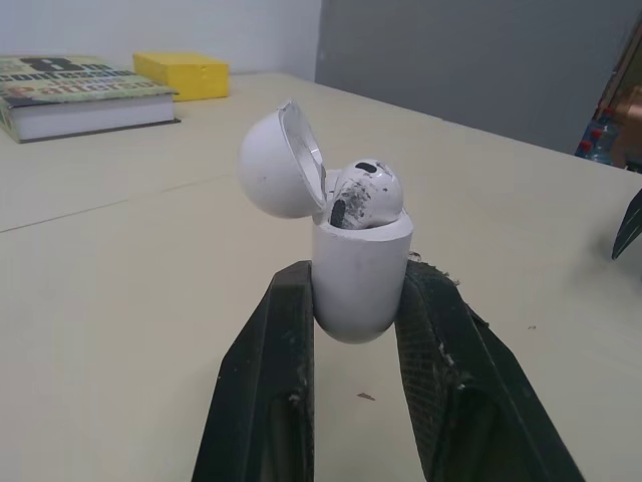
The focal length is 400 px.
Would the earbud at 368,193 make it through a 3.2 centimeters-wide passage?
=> Yes
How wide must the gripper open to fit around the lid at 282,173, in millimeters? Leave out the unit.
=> 17
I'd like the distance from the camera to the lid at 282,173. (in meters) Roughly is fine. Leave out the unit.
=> 0.07
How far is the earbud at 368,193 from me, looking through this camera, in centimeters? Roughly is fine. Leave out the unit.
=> 7
